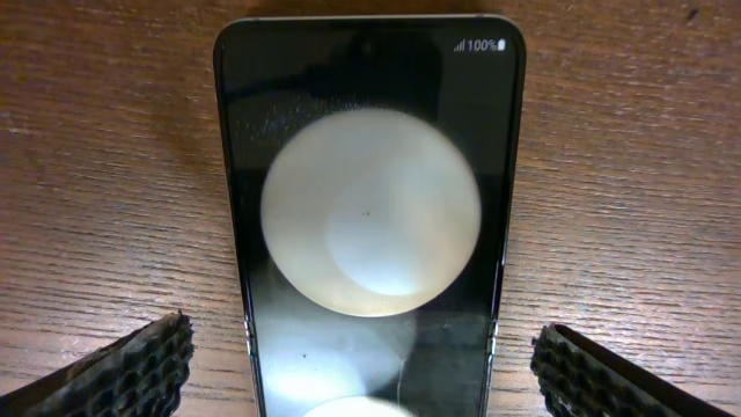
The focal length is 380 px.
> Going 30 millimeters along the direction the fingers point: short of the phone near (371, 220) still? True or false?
False
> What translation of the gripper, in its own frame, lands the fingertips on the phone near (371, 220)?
Right 1 millimeter / up 28 millimeters / forward 13 millimeters
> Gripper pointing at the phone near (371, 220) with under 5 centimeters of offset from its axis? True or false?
True
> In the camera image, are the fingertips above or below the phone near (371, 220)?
Below
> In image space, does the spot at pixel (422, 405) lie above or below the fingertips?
Below
